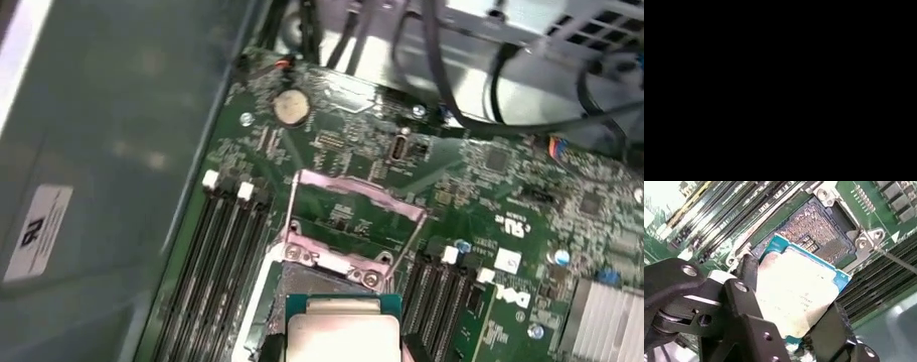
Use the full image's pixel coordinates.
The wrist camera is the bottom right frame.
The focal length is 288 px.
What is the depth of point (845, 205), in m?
0.188
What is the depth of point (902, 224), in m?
0.201
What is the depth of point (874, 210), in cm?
19.5
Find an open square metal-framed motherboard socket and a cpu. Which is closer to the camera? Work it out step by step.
Open square metal-framed motherboard socket: at (824, 225), depth ≈ 19.9 cm
Cpu: at (800, 291), depth ≈ 14.8 cm
Depths: 14.8 < 19.9
Closer to the camera: cpu
